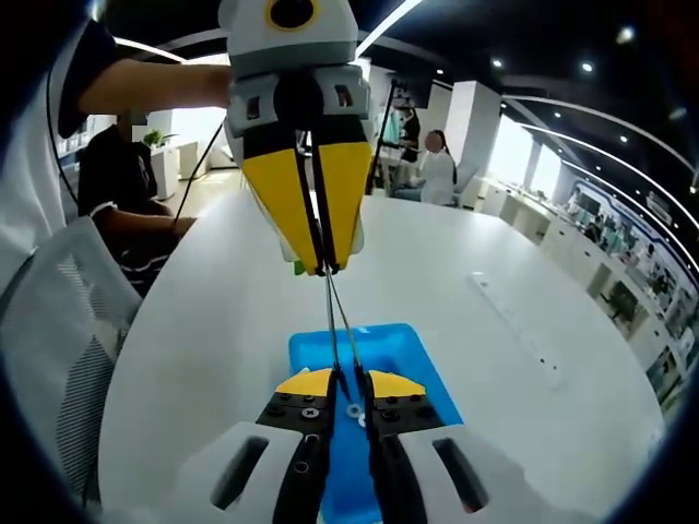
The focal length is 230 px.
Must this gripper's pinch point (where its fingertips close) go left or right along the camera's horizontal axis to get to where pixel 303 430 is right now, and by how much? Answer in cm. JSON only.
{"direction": "left", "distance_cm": 2.0}

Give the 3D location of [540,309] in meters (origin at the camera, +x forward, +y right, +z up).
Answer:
(0.373, 0.409, -0.092)

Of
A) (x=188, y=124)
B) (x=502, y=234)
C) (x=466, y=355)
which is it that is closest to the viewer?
(x=466, y=355)

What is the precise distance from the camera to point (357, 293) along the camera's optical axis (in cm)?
33.8

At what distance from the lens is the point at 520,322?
0.332m

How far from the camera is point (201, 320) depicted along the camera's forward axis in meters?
0.238

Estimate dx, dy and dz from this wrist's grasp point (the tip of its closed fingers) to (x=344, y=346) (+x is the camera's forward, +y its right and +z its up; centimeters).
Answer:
(8.8, -1.1, -1.5)

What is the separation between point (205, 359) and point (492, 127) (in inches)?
183.08

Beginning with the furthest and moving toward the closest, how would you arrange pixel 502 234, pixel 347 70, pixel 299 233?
1. pixel 502 234
2. pixel 347 70
3. pixel 299 233

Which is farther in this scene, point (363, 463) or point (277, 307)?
point (277, 307)

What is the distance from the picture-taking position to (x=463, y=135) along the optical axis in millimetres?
3094

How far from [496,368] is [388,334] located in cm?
17.4

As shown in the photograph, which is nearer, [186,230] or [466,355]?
[466,355]

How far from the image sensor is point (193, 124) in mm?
2786

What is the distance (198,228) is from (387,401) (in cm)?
50.1

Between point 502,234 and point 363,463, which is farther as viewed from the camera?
point 502,234

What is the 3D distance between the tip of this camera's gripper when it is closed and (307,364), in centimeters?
10.2

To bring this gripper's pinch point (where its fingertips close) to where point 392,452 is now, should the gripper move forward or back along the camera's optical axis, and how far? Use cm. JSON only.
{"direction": "back", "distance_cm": 7.5}

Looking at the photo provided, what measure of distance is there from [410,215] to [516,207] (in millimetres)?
2631

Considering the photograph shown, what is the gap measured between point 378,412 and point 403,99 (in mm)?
1994

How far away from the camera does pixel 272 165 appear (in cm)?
8.2

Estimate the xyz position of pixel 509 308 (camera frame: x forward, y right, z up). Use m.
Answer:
(0.361, 0.300, -0.079)

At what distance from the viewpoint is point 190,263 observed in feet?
1.052

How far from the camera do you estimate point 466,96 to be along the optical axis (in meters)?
2.773

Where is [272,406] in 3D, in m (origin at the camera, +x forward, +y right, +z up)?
(0.071, -0.030, -0.052)

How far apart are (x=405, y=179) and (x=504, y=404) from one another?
2.311m

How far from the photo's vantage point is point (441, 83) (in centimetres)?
307.9
